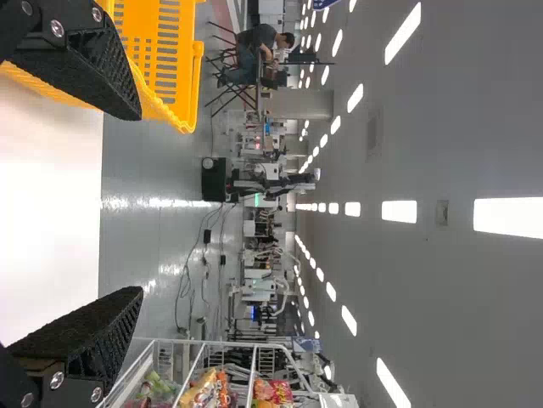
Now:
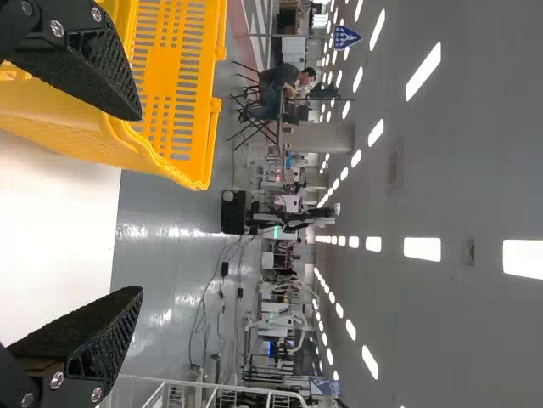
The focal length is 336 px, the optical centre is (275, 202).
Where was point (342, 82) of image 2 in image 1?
[321, 45]
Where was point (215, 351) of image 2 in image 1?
[201, 315]
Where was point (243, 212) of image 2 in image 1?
[224, 179]
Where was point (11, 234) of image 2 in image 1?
out of view
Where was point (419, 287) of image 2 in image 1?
[396, 248]
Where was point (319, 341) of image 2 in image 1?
[300, 304]
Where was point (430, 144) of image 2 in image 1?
[408, 108]
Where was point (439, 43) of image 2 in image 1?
[419, 3]
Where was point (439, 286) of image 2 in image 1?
[414, 246]
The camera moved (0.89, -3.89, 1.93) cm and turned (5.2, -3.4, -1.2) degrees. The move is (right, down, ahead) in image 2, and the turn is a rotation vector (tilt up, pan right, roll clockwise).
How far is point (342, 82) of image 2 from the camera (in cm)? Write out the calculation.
In image 1: (321, 45)
Lens distortion: small
Without the rotation = (321, 45) rotated by (-5.2, 3.4, 1.2) degrees = (342, 81)
Disparity in y = 81 - 82 = -1 px, too small to triangulate
Estimated depth ≈ 906.6 cm
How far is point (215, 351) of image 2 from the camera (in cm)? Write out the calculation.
In image 1: (201, 315)
Lens distortion: small
Without the rotation = (201, 315) rotated by (-5.2, 3.4, 1.2) degrees = (217, 347)
Disparity in y = 347 - 351 = -4 px, too small to triangulate
Estimated depth ≈ 454.1 cm
